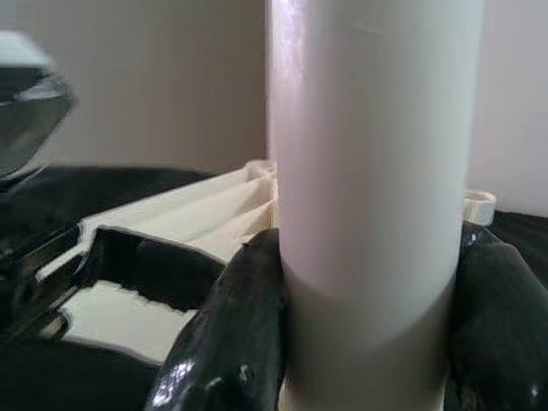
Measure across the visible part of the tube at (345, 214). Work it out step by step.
Real span ≈ 3.2 cm
Edges: (279, 214), (461, 214)
Span in the image = 461 − 279 = 182 px
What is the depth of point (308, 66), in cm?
6.3
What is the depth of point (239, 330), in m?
0.060
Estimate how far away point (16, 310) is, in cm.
12.1
